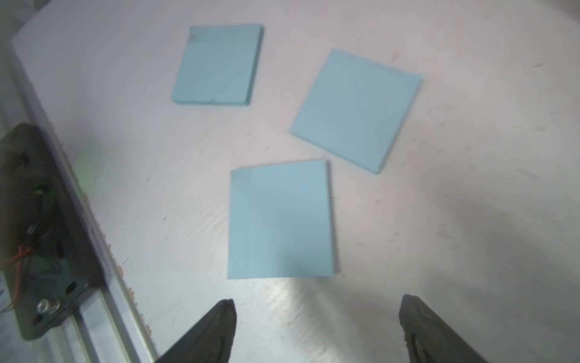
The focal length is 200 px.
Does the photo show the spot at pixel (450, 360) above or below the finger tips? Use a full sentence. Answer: In the photo, the spot at pixel (450, 360) is below the finger tips.
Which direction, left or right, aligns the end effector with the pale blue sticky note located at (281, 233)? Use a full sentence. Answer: Aligning the TCP with the pale blue sticky note located at (281, 233) requires a shift to the left.
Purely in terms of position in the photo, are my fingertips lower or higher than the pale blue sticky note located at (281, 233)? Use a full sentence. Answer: The fingertips are lower in the photo.
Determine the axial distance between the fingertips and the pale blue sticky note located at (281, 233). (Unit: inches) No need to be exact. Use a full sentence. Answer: In the gripper's forward direction, the gap from the tips to the pale blue sticky note located at (281, 233) measures 2 in.
